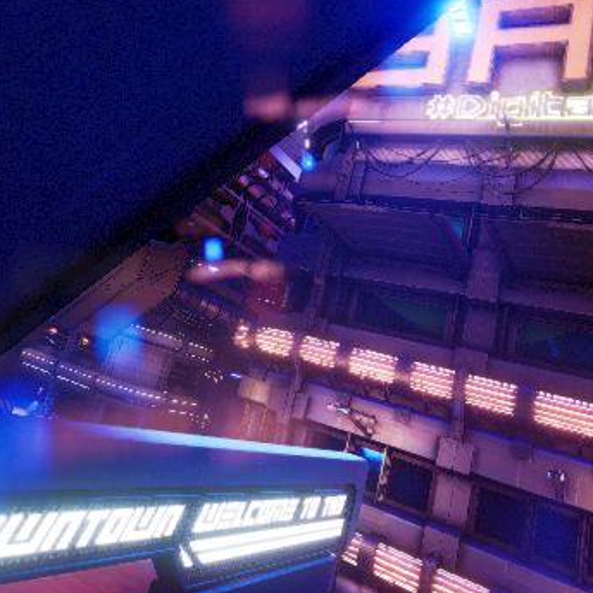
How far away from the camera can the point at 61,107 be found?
2701 mm

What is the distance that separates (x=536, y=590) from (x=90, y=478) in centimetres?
1477

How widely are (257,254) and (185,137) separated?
29.3 meters

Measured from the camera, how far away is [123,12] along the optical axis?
242 cm

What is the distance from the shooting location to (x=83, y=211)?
133 inches

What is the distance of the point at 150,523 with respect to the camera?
11.3 ft

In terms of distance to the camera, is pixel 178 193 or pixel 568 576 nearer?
pixel 178 193

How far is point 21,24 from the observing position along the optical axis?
2.26m

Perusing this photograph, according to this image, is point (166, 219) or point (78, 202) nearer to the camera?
point (78, 202)

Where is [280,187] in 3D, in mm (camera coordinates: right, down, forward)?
(-984, -6330, 30668)

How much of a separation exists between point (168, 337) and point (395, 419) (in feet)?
104

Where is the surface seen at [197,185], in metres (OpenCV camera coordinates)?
(-0.66, -0.75, 3.55)

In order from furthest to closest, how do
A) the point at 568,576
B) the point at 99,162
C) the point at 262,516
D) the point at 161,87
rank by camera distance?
the point at 568,576 → the point at 262,516 → the point at 99,162 → the point at 161,87

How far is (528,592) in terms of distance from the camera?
14816 millimetres

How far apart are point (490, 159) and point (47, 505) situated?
17.2 metres

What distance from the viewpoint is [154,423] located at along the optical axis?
4758cm

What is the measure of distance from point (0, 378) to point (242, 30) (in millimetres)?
28339

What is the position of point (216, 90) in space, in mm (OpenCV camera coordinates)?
(-473, -1210, 3050)

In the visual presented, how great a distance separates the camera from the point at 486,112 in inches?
666

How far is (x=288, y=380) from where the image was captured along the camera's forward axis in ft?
61.7

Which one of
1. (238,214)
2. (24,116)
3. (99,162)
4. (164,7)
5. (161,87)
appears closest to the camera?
(164,7)

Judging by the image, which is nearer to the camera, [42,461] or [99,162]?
[42,461]

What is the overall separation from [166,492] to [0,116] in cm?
233
